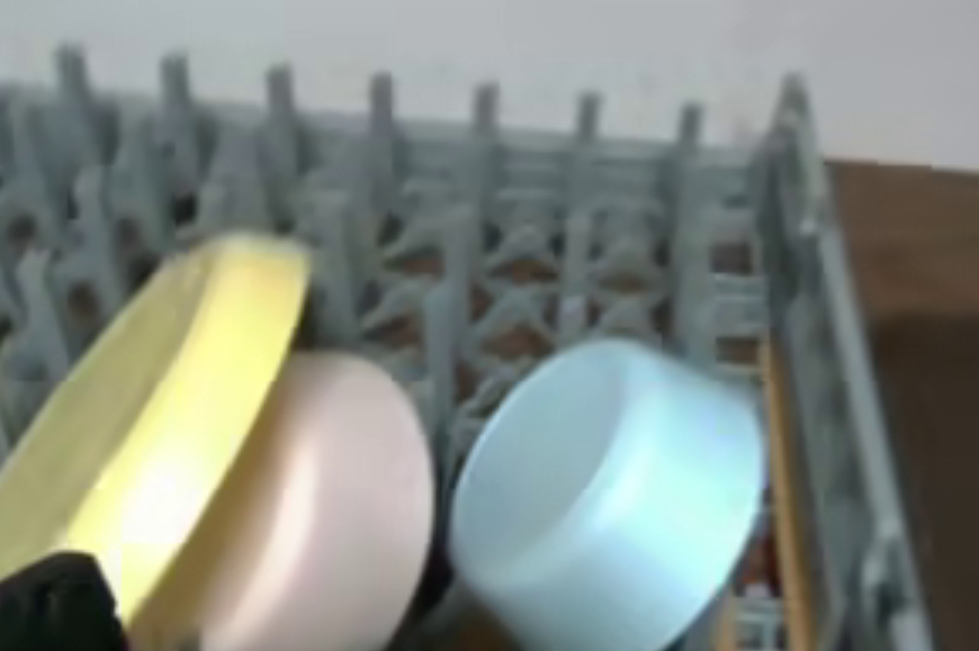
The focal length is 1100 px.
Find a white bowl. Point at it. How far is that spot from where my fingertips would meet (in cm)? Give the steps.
Where the fingertips would meet: at (604, 622), depth ≈ 9.5 cm
White bowl: at (612, 484), depth ≈ 33.9 cm
Forward = object depth − fingertip depth = 33.9 − 9.5 = 24.4 cm
Right of the fingertips ≈ 0.0 cm
Down from the fingertips ≈ 4.3 cm
Distance = √(forward² + right² + down²) = √(24.4² + 0.0² + 4.3²) = 24.8 cm
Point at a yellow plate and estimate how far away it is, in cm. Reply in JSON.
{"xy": [129, 446], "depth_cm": 28.0}
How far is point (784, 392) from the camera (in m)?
0.492
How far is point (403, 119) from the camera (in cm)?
64.8
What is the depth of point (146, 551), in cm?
26.9
